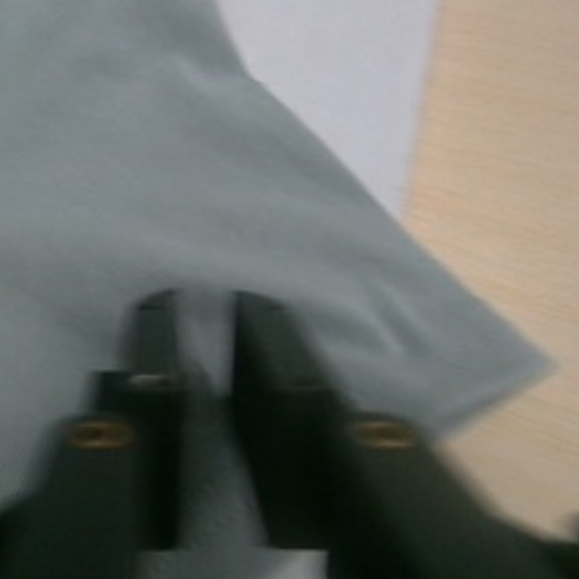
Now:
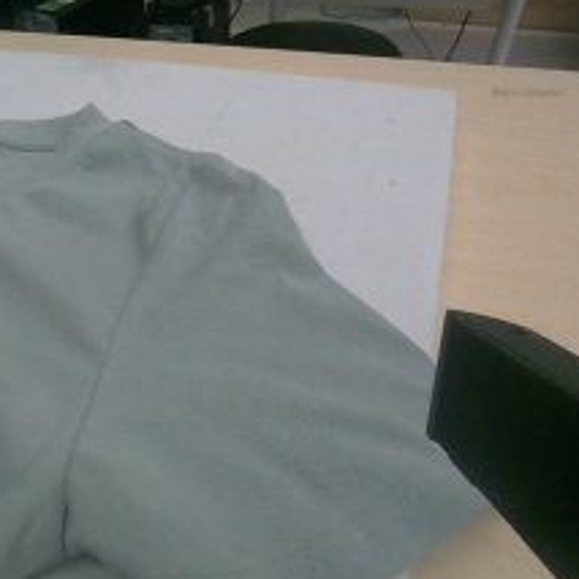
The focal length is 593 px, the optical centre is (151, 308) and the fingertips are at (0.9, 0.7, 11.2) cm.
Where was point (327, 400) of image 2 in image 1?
[228, 271]
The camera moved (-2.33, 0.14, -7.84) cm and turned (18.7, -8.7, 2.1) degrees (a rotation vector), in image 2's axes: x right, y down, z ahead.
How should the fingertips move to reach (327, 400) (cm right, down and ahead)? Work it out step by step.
Match in image 1: (228, 271)
Lens distortion: small
Without the rotation = (228, 271) rotated by (-18.7, 8.7, -2.1) degrees = (329, 466)
Disparity in y = 466 - 400 = 66 px
Pixels from centre = 466 - 308 = 158 px
Depth = (focal length * move down - pixels from centre * move ahead) / disparity = (593 * 0.14 - 158 * (-7.84)) / 66 = (83.02 - (-1238.72)) / 66 = 1321.74 / 66 = 20.0 cm
Right of the camera = (x - centre x) * depth / focal length = (327 - 151) * 20.0 / 593 = 5.9 cm
Down from the camera = (y - centre y) * depth / focal length = (400 - 308) * 20.0 / 593 = 3.1 cm
From the fingertips = (right, down, depth) - fingertips = (5.9, 3.1, 20.0) - (0.9, 0.7, 11.2) = (5.0, 2.4, 8.8) cm
Would the fingertips close on that exact spot? no
